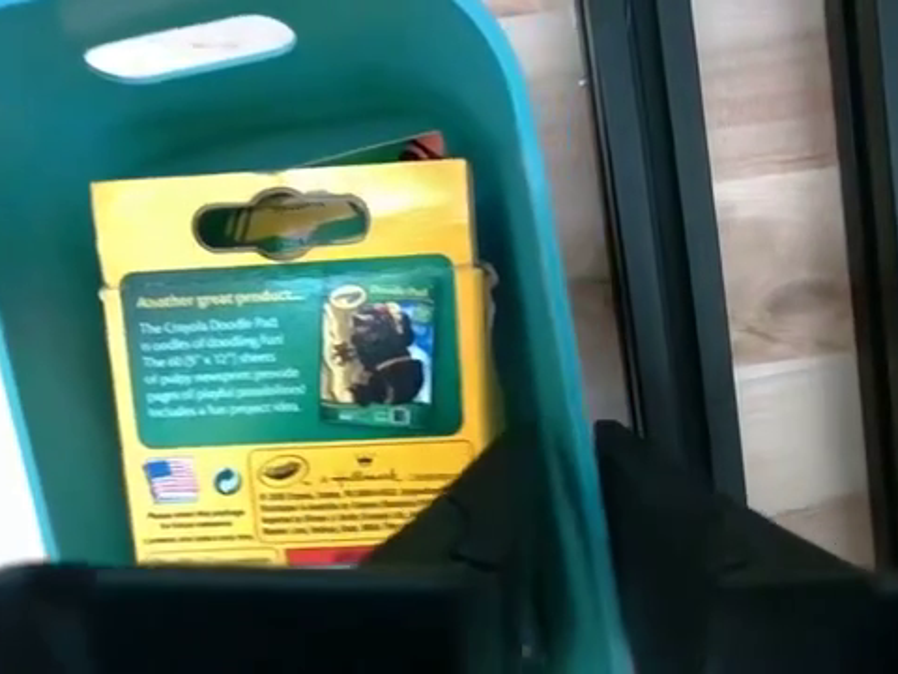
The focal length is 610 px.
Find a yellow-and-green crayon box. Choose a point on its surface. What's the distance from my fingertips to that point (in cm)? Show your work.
Where the fingertips would meet: at (566, 443), depth ≈ 10.9 cm
Yellow-and-green crayon box: at (292, 356), depth ≈ 10.7 cm
Forward = object depth - fingertip depth = 10.7 - 10.9 = -0.2 cm
Right of the fingertips ≈ -4.8 cm
Down from the fingertips ≈ -1.5 cm
Distance = √(forward² + right² + down²) = √((-0.2)² + (-4.8)² + (-1.5)²) = 5.0 cm
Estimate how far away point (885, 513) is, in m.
0.143
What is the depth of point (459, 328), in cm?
10.6
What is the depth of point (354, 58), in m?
0.122
